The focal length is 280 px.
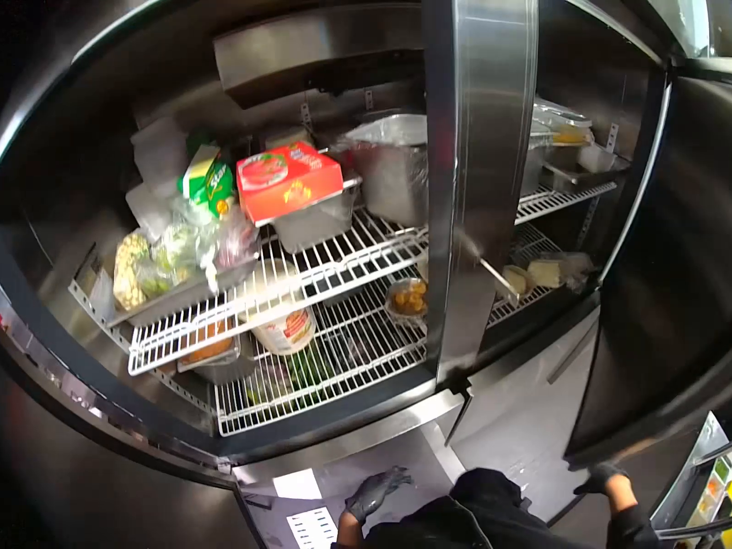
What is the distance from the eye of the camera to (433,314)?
442mm

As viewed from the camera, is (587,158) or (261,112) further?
(261,112)

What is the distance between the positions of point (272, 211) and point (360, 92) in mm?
602

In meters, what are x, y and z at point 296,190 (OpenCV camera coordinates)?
(-0.084, -0.100, 0.320)

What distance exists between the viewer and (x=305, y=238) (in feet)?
1.423

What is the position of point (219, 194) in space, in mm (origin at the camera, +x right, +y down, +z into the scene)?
(-264, -140, 441)

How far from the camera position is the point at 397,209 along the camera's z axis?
0.421 metres

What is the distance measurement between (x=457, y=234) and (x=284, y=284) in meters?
0.250

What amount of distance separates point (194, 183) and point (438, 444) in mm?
1522

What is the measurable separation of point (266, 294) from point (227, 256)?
0.298 feet

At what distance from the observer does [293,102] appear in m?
0.683

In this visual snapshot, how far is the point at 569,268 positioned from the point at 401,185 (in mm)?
597

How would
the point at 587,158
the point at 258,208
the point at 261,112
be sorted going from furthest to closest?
the point at 261,112
the point at 587,158
the point at 258,208

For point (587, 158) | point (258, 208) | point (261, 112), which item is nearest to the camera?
point (258, 208)

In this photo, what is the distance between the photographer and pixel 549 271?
65.0cm

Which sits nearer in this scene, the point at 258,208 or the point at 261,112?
the point at 258,208

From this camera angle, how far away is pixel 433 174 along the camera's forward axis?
28.0cm

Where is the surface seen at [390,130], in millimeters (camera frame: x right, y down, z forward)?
(38, -260, 462)

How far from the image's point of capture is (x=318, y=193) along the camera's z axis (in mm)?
339

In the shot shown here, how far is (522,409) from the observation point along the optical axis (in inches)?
45.24

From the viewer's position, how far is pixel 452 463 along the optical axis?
3.976 feet

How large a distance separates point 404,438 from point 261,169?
1.119m
